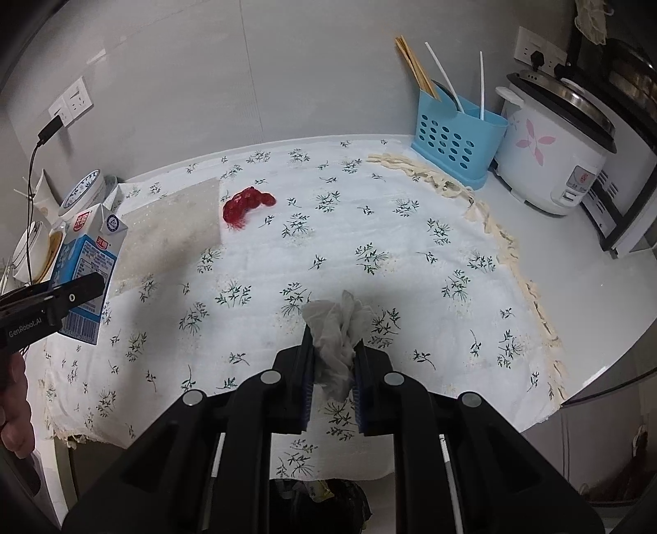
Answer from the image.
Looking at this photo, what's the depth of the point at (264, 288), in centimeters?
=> 28.6 centimeters
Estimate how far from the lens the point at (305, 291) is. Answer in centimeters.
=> 28.4 centimeters
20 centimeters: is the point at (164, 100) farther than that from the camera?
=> Yes
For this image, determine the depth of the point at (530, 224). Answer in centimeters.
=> 33.8 centimeters
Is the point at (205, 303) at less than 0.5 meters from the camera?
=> Yes
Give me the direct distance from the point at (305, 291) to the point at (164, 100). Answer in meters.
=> 0.471 meters
